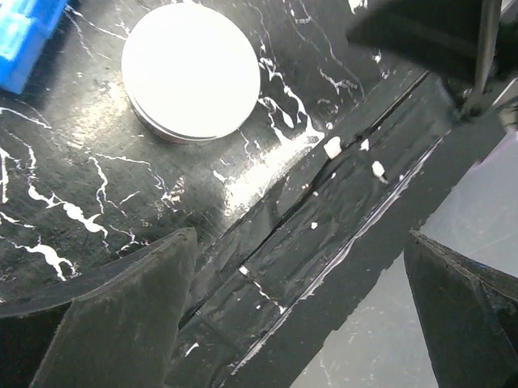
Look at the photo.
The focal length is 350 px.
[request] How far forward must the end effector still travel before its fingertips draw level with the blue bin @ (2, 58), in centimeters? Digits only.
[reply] 9.3
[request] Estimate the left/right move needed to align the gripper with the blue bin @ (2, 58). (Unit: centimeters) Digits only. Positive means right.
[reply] -15.9
